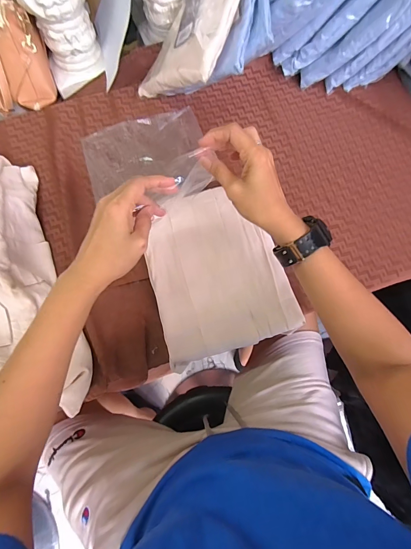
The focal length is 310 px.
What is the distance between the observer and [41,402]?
0.31 meters

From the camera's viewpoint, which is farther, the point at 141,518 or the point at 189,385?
the point at 189,385

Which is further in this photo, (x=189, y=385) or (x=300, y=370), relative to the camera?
(x=189, y=385)

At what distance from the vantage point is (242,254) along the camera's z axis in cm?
51.0

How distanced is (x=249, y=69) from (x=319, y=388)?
649 mm

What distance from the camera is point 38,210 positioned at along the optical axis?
56.6 cm

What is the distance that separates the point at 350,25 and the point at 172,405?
77.1cm

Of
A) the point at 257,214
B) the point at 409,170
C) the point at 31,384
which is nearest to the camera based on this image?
the point at 31,384

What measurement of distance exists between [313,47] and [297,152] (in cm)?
18.5

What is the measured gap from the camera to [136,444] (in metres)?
0.51

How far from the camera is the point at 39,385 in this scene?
0.30m

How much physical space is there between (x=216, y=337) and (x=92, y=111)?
1.639 ft

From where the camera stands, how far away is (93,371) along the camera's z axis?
475 mm

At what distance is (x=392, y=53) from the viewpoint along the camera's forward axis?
0.54 m

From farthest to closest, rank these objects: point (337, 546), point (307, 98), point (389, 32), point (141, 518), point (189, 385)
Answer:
point (189, 385), point (307, 98), point (389, 32), point (141, 518), point (337, 546)

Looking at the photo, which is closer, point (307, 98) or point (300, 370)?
point (300, 370)

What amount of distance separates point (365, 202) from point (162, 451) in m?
0.55

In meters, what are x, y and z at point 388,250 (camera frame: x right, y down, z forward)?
(0.320, -0.041, 0.530)

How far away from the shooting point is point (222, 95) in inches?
24.96

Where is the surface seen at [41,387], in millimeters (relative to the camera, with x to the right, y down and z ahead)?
(-158, 109, 305)

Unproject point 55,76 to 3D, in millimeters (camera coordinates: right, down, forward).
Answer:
(-312, -411, 663)

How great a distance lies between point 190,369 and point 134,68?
88.6cm

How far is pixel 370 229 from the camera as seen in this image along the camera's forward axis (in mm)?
540
